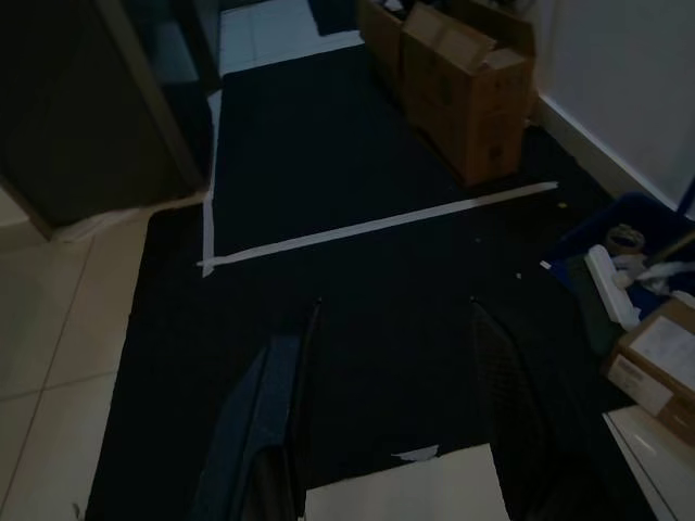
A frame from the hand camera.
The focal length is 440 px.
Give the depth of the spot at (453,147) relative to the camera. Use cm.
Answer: 120.2cm
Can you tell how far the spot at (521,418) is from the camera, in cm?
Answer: 7.8cm
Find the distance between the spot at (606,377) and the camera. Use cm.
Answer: 79.9cm
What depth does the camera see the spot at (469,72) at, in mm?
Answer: 998mm
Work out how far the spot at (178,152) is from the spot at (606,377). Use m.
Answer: 1.163m
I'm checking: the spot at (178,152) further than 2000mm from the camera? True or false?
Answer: false
